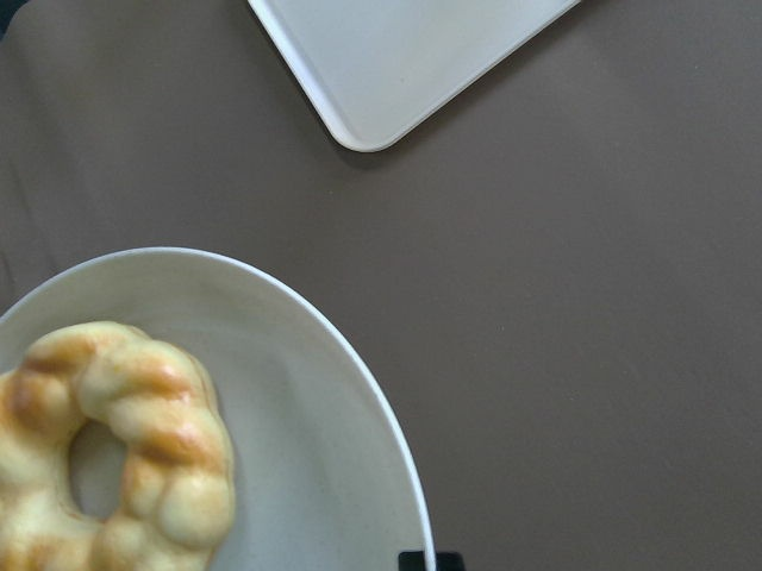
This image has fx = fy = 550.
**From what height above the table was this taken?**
It's 36.4 cm up.

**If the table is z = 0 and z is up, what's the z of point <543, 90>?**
It's 0.0 cm up.

